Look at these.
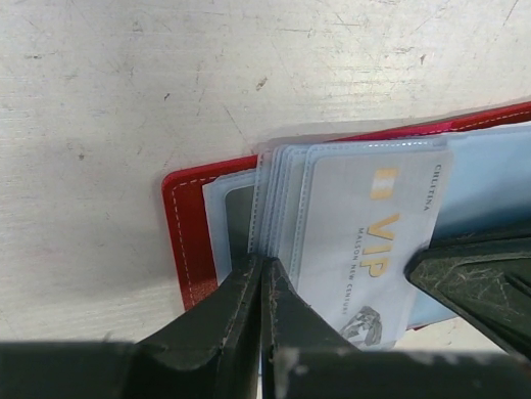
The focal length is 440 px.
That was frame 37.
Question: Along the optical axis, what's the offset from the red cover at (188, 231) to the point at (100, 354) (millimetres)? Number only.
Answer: -108

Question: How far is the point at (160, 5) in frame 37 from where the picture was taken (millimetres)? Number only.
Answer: 106

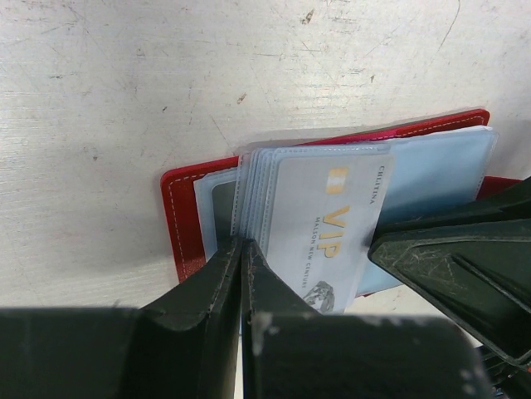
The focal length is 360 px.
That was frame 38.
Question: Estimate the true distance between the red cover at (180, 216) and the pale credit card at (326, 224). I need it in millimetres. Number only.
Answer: 62

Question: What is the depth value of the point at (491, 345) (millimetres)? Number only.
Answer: 163

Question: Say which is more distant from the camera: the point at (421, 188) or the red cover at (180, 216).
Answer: point at (421, 188)

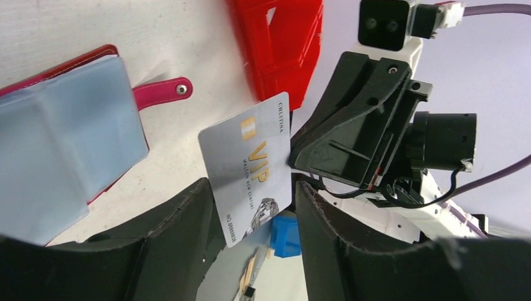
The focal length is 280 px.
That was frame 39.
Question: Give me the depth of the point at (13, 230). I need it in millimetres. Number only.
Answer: 162

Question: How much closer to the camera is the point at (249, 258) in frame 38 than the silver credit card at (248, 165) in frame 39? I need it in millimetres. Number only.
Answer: 41

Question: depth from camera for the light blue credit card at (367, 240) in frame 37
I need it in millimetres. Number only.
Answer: 156

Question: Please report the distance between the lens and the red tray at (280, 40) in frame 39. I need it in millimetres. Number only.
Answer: 454

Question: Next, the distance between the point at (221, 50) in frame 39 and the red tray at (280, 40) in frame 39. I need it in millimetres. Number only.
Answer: 130

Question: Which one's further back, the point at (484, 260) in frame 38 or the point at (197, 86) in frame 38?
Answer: point at (484, 260) in frame 38

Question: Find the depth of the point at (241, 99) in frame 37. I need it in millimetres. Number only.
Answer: 126

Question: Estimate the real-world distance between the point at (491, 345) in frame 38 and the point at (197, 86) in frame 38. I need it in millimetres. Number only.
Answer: 168

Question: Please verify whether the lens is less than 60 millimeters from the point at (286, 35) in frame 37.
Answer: No

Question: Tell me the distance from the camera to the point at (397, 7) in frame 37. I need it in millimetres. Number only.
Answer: 128

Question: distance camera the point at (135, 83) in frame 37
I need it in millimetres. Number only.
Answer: 113

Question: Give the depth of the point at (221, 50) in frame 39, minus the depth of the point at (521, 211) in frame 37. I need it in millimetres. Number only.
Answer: 184

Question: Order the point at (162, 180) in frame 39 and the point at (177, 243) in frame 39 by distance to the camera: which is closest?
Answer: point at (177, 243) in frame 39

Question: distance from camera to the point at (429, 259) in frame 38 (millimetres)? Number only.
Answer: 160

